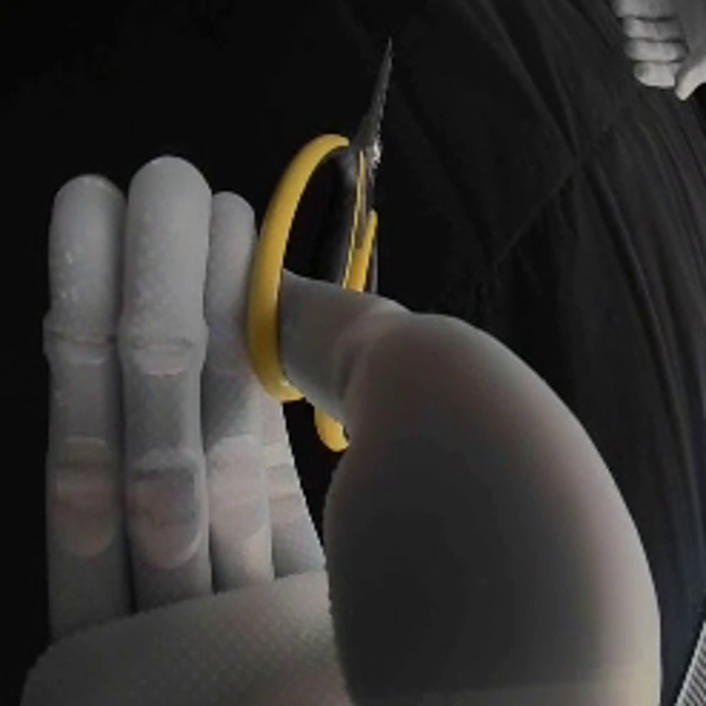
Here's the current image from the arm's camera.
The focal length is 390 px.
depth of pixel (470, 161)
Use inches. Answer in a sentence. The range from the camera to pixel (470, 161) is 24.3 in.
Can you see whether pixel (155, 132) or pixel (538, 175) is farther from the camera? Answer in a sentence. Of pixel (155, 132) and pixel (538, 175), the more distant from the viewpoint is pixel (538, 175).
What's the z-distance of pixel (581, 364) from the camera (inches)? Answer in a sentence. The picture puts pixel (581, 364) at a depth of 27.2 in.
